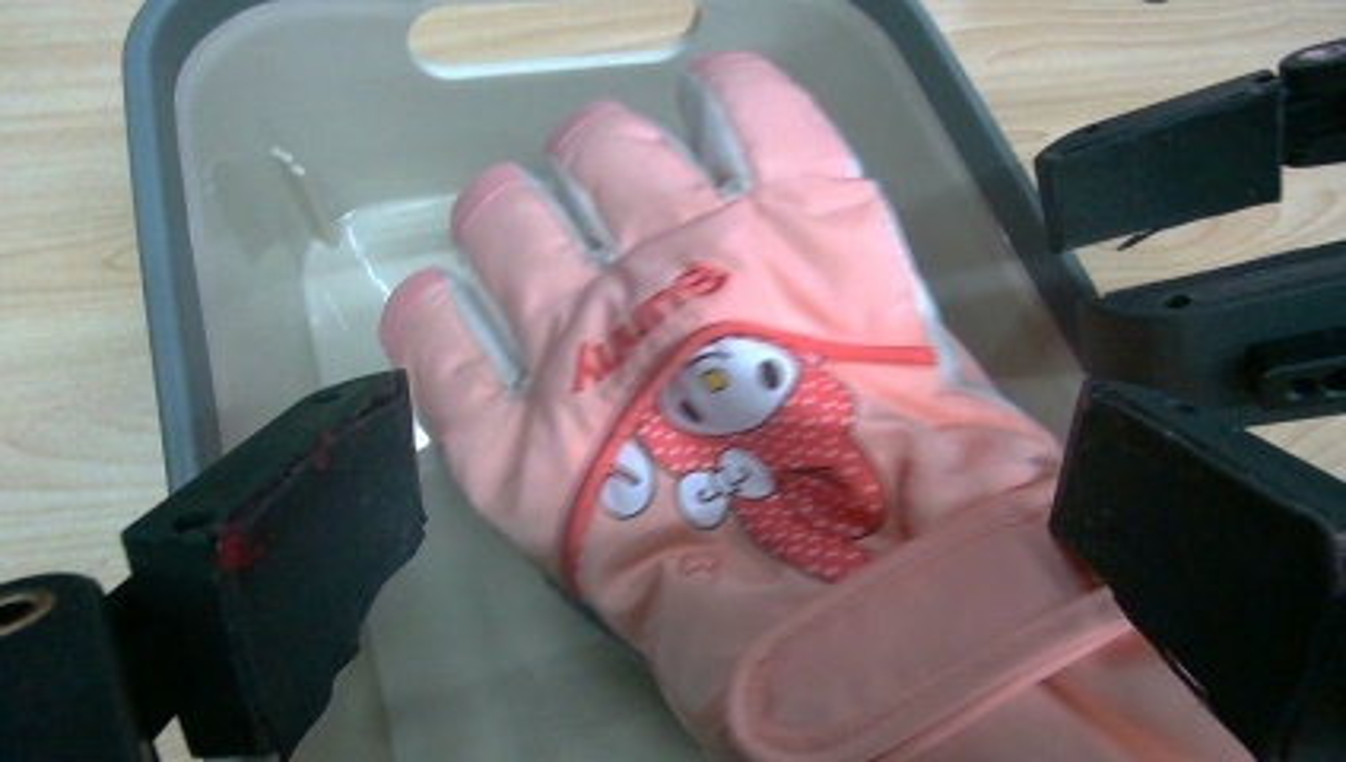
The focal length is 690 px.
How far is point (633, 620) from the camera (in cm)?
12.0
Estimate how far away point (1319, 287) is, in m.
0.084
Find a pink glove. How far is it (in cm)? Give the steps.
Position in the image: (725, 433)
Edge pixels: (590, 604), (960, 347)
Size in pixels = sqrt((960 - 590)**2 + (604 - 347)**2) = 450 px
Physical size ~ 7.7 cm
Depth = focal length * physical size / size in pixels = 690 * 7.7 / 450 = 11.8 cm
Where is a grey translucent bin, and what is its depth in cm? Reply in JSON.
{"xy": [309, 147], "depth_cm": 18.8}
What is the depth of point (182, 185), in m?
0.133
